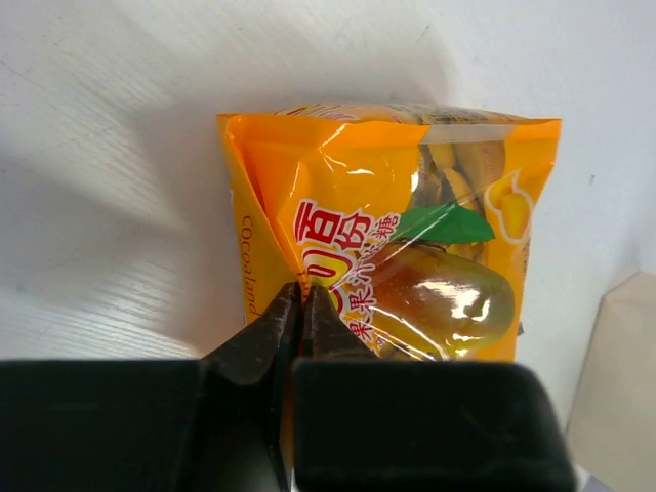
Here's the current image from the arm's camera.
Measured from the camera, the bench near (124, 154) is 144 millimeters away.
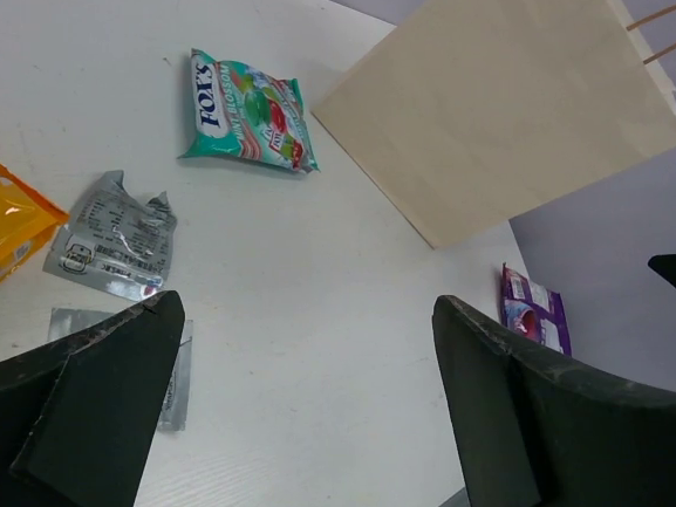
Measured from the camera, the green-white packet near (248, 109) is 482 millimeters away.
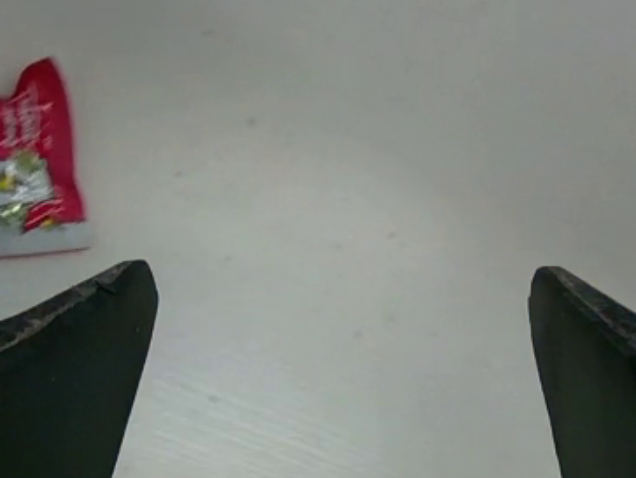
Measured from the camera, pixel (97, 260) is 316 millimeters away.
